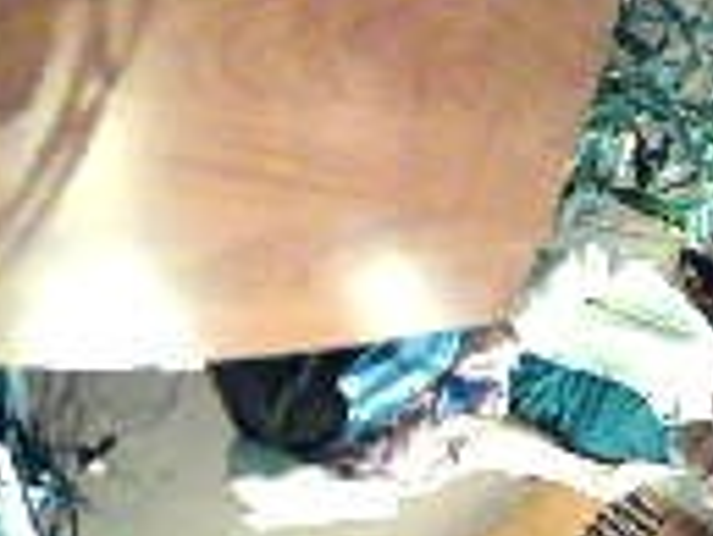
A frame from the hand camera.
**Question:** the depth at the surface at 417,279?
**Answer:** 325 mm, roughly.

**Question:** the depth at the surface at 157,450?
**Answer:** 1203 mm, roughly.

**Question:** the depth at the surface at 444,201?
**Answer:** 304 mm, roughly.

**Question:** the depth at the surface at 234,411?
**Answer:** 674 mm, roughly.

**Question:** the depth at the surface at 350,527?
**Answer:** 2182 mm, roughly.

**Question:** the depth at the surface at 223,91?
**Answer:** 183 mm, roughly.

